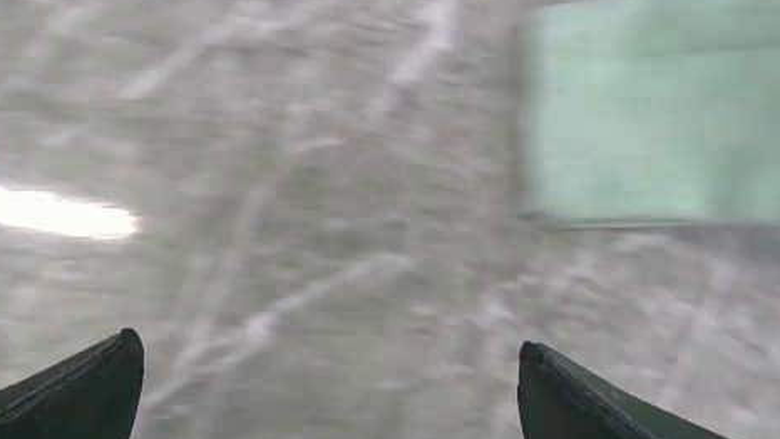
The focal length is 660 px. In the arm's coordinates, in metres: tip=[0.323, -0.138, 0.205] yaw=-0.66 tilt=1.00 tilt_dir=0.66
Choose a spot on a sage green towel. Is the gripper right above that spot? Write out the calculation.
Sage green towel: at (703, 104)
Where the gripper would land: (205, 335)
Error right in the image ≈ 0.244 m
Error up in the image ≈ 0.125 m
Image right, in the arm's axes = (cos(yaw), sin(yaw)) = (cos(-0.66), sin(-0.66)) = (0.790, -0.613)
Image up, in the arm's axes = (-sin(yaw), cos(yaw)) = (0.613, 0.790)
Move = error right · image right + error up · image up = 0.244 · (0.790, -0.613) + 0.125 · (0.613, 0.790) = (0.269, -0.051) m
New position = tip + move = (0.323, -0.138) + (0.269, -0.051) = (0.592, -0.189) m
Length of the move = √(0.269² + (-0.051)²) = 0.274 m
Lined up (within 0.02 m)? 0.274 ≥ 0.02, so no
